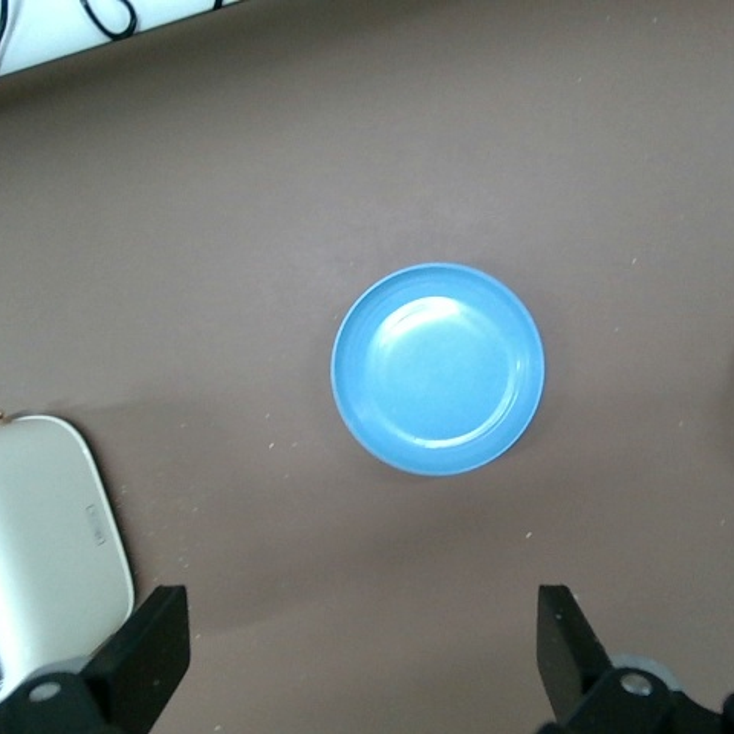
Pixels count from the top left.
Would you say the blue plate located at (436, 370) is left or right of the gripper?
Right, judging by the image.
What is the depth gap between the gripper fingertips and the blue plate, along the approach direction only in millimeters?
408 mm more.
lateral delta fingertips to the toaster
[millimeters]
284 mm to the left.
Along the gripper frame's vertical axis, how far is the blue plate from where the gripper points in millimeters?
You need 29 mm up.
